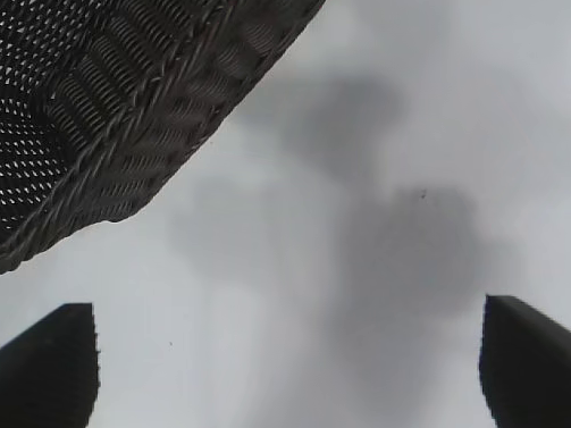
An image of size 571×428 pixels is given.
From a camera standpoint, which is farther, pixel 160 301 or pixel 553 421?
pixel 160 301

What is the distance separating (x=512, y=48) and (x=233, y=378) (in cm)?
21.6

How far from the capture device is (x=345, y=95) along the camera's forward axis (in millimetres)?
312

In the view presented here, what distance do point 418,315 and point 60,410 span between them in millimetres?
198

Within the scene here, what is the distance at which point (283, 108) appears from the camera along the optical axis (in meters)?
0.327

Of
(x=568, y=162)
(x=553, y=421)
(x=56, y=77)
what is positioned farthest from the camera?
(x=56, y=77)

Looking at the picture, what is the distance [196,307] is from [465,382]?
14.6cm

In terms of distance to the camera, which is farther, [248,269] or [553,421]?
[248,269]

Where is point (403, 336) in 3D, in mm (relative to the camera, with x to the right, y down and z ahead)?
(55, 57, 276)

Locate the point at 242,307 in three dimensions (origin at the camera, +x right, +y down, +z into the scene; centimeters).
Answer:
(-2.3, 5.0, 31.6)

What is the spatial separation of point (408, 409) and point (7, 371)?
216 mm

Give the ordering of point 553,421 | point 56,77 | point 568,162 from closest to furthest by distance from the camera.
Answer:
point 553,421 → point 568,162 → point 56,77

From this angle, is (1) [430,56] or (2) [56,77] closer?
(1) [430,56]

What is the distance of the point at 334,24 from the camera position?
0.321 meters

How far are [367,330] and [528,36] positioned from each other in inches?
6.26

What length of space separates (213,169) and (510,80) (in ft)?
0.544

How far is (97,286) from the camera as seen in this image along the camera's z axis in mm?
363

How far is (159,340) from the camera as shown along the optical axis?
336 millimetres

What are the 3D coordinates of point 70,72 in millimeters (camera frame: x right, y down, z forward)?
(-149, -99, 401)

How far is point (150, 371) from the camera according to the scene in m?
0.337

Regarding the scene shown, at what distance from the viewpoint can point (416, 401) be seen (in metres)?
0.270

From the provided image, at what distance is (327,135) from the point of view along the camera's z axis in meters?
0.312

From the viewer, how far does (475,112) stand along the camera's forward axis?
278 millimetres
